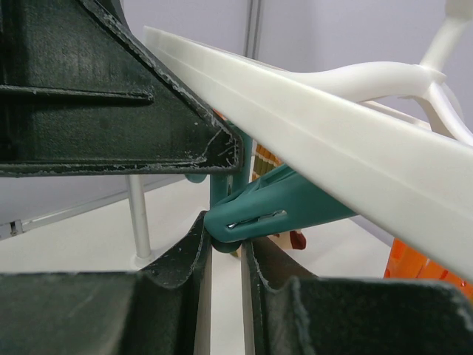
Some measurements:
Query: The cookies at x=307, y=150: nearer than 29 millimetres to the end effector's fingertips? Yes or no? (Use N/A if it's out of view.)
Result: N/A
